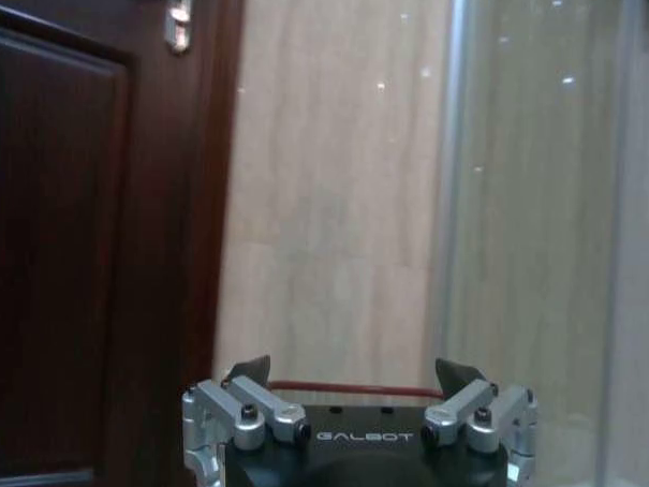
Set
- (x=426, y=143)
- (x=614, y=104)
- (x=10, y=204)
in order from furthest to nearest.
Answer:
1. (x=426, y=143)
2. (x=10, y=204)
3. (x=614, y=104)

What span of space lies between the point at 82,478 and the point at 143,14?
69.3cm

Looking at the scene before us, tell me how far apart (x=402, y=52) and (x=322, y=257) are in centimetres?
42.0

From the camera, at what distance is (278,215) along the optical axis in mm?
707

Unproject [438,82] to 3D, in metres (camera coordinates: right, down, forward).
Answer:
(0.283, -0.301, 0.860)

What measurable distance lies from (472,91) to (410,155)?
0.188 meters

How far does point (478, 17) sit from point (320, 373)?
72.9 cm

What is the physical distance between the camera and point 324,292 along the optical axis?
0.734 meters

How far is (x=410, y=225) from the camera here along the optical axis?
2.683 ft

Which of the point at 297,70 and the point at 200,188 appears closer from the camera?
the point at 200,188

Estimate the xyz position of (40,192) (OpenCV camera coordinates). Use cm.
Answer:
(-52.3, -7.0, 65.5)

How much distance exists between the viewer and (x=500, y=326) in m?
0.801

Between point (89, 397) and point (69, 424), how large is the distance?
0.047m

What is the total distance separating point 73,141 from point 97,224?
0.125m

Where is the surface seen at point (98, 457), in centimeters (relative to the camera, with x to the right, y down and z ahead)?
(-43.8, 31.1, 67.7)

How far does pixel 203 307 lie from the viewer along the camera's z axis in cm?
63.5

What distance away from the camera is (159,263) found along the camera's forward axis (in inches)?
28.51

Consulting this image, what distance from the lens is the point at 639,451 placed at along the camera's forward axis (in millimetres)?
1000

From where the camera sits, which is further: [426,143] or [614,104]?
[426,143]

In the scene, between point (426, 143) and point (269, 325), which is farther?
point (426, 143)

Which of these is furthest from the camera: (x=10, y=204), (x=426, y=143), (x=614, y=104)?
(x=426, y=143)

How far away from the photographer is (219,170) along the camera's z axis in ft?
2.138

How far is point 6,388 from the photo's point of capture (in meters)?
0.634
